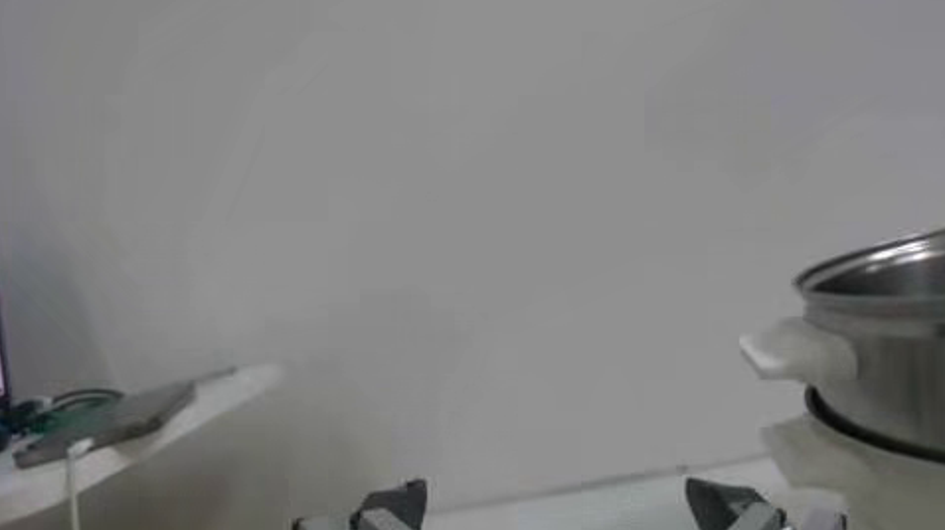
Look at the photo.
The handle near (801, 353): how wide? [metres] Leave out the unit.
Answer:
0.055
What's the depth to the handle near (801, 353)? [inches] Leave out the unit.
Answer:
13.1
